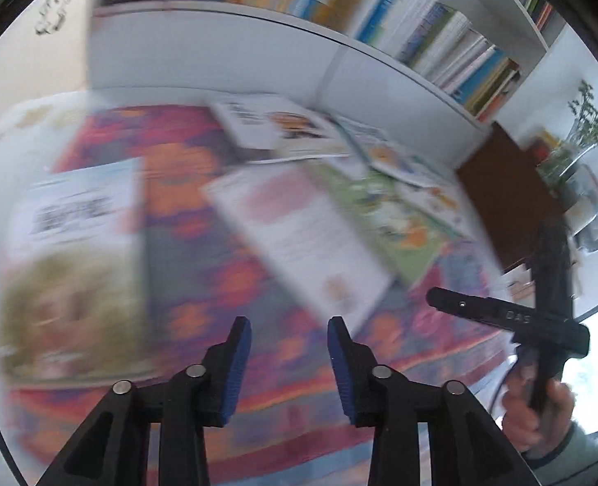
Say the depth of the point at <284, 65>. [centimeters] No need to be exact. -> It's roughly 39 cm from the lens.
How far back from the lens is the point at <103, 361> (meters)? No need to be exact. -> Approximately 0.13 m.
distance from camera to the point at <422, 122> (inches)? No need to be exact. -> It's roughly 21 in from the lens.
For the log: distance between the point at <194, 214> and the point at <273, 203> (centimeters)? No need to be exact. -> Close to 9 cm.
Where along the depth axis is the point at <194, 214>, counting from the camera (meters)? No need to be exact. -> The point at <194, 214> sits about 0.24 m away.
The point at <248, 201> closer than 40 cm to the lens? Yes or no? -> yes
